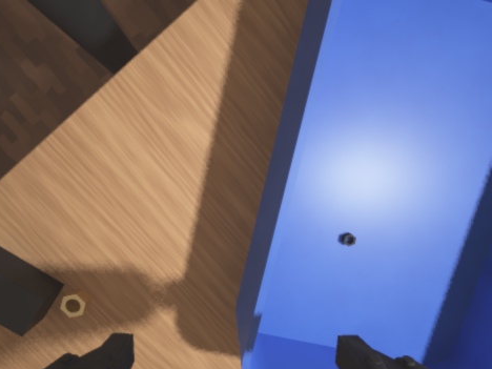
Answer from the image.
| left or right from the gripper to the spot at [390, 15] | Right. |
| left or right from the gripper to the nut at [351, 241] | Right. |
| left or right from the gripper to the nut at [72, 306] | Left. |
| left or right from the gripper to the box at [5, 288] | Left. |
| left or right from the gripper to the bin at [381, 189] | Right. |
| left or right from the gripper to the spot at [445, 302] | Right. |
